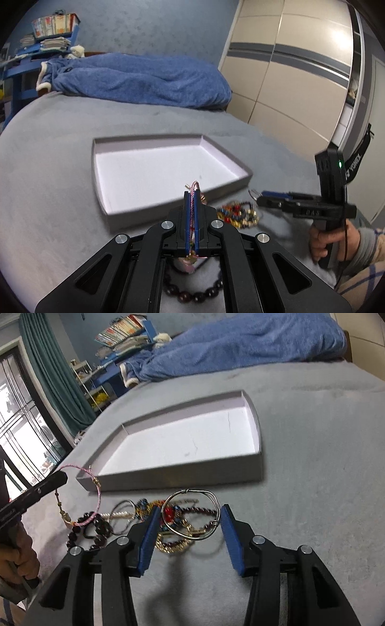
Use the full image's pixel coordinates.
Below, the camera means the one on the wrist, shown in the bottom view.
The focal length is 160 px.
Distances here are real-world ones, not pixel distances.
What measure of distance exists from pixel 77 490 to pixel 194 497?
0.28m

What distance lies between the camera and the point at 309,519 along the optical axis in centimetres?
11.0

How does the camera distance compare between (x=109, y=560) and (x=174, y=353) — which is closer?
(x=109, y=560)

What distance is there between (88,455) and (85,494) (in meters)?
0.20

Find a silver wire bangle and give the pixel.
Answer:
(191, 494)

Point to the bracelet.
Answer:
(96, 487)

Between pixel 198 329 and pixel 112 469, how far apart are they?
1124 mm

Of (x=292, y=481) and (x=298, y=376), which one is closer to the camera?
(x=292, y=481)

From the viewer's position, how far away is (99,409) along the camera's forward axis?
1902 mm

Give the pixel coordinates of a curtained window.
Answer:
(18,415)

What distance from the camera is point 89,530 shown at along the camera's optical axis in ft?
0.62

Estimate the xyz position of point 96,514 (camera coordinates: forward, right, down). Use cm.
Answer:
(18.8, -13.0, 6.2)

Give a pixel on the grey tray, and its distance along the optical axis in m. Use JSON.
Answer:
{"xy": [180, 479], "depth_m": 0.179}

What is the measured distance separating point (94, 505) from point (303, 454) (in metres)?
0.31

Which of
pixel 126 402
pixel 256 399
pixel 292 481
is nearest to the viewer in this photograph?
pixel 292 481

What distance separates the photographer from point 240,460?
14.6 centimetres

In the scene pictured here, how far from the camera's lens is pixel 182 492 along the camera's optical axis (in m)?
0.17

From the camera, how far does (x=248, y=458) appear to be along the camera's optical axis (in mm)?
142

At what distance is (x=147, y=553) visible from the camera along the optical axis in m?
0.07

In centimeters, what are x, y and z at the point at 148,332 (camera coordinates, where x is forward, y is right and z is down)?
(116.6, -43.0, -138.3)

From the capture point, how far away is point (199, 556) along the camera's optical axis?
4.89 inches
